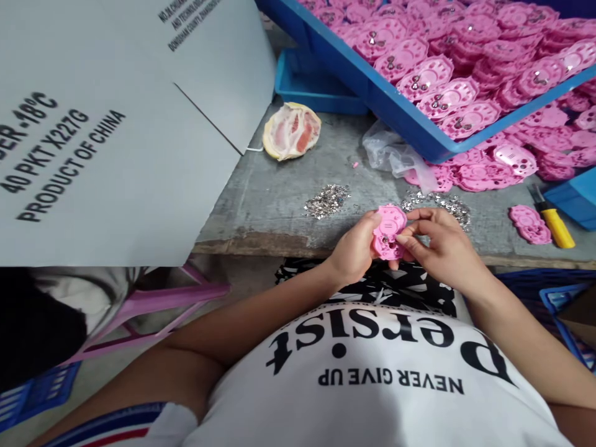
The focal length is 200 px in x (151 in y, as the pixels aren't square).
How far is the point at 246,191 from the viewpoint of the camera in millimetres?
405

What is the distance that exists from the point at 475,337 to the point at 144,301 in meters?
0.893

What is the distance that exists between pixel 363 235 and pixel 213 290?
3.240 feet

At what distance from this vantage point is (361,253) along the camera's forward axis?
0.662 ft

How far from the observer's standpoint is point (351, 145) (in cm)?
39.3

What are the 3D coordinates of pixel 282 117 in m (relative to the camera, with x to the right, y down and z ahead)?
(-0.024, -0.267, 0.392)

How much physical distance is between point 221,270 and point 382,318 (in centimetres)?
105.3

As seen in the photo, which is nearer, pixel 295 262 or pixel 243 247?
pixel 243 247

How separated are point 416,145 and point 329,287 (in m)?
0.351

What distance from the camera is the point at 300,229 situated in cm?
35.2

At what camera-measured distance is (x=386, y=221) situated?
0.244 meters

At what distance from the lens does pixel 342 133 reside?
1.348 feet

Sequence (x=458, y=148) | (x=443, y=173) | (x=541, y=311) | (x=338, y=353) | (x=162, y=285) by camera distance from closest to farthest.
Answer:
(x=338, y=353)
(x=458, y=148)
(x=443, y=173)
(x=541, y=311)
(x=162, y=285)

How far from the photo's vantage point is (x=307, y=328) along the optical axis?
0.185 meters

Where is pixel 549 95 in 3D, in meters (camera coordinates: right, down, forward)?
(0.356, -0.248, 0.195)

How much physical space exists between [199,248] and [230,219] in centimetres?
7.9

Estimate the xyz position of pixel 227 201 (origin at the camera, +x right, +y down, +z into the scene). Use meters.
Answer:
(-0.121, -0.054, 0.405)

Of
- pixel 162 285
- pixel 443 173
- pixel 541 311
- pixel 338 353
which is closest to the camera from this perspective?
pixel 338 353

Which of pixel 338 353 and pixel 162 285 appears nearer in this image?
pixel 338 353

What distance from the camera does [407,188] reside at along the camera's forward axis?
13.08 inches

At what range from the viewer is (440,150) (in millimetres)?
287

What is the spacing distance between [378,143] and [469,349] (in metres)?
0.394
